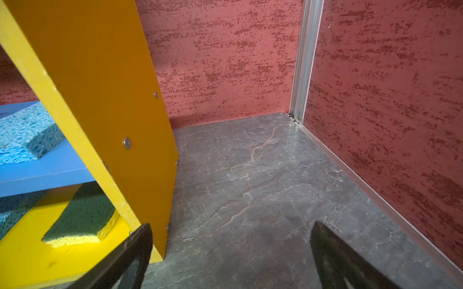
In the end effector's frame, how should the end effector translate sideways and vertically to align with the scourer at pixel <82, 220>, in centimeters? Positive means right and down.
-18.4, 9.2
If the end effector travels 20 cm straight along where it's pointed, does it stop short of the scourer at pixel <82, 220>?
No
